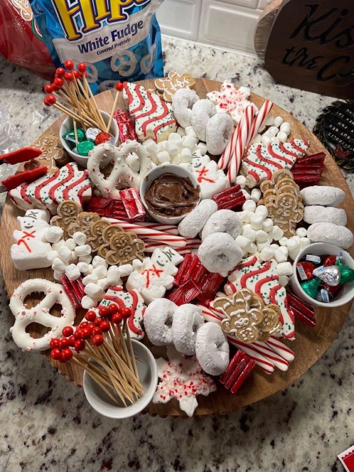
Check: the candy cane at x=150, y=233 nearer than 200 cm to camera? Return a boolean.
true

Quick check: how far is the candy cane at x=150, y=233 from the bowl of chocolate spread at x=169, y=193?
about 5.1 cm

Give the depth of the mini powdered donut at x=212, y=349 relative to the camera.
about 65.6 cm

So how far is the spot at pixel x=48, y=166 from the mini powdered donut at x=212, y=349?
about 29.3 cm

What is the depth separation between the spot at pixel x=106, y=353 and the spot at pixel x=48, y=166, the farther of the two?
about 14.2 cm

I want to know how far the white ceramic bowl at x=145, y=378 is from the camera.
about 66.9 cm

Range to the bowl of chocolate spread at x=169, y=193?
about 72.4 cm

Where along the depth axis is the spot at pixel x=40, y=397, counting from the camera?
about 80.9 cm

